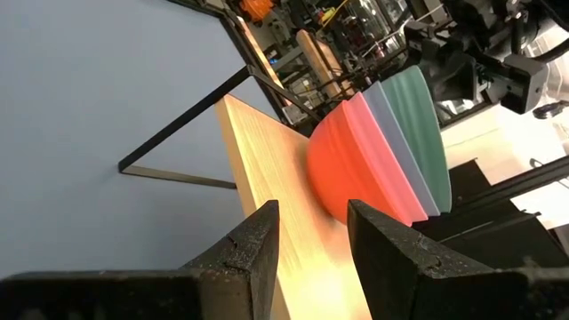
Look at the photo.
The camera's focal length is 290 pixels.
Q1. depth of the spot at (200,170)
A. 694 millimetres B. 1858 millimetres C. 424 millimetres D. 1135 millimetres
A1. C. 424 millimetres

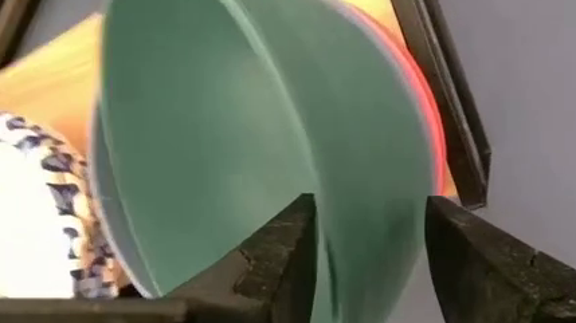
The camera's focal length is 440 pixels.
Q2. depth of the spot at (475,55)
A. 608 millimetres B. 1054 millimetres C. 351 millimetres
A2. C. 351 millimetres

